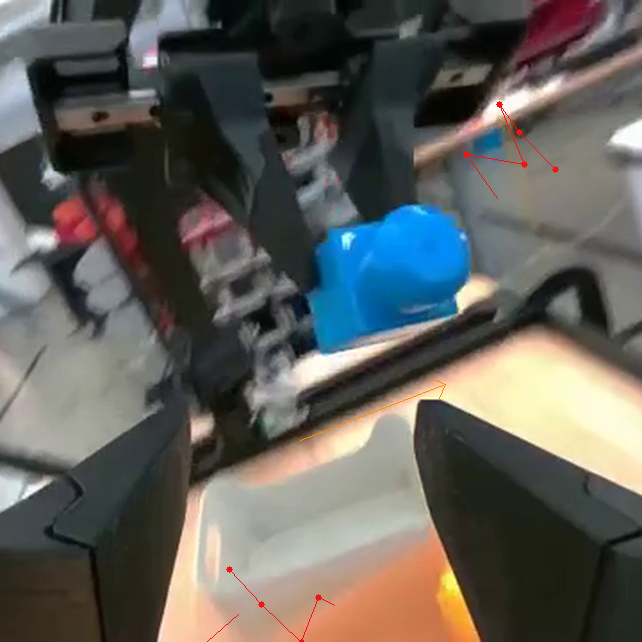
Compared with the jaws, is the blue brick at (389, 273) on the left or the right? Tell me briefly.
Right.

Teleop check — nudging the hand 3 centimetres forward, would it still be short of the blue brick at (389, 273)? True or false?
true

